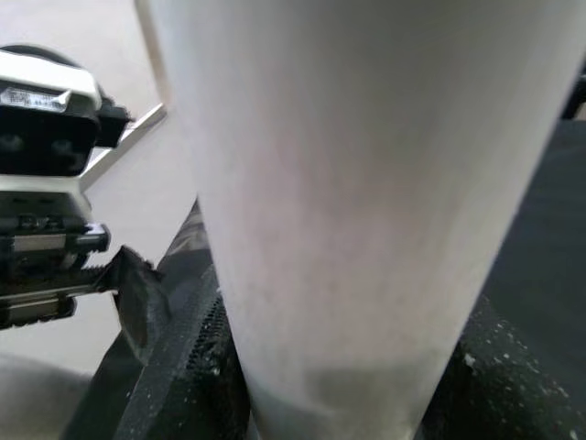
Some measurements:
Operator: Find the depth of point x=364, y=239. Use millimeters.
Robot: 48 millimeters
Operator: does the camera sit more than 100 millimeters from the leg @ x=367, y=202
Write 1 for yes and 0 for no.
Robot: 0
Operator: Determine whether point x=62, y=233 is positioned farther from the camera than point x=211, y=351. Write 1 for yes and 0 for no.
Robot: 1
